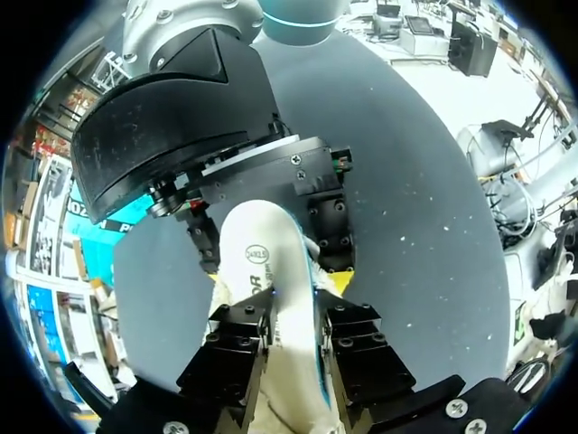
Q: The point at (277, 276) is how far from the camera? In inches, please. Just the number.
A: 4.4
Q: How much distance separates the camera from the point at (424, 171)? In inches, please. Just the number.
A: 5.6
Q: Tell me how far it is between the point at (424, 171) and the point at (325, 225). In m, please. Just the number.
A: 0.123
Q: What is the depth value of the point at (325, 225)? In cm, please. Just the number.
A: 10.0
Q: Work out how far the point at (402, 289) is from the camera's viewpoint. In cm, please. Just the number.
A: 12.9
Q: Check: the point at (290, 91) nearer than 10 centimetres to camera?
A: No.
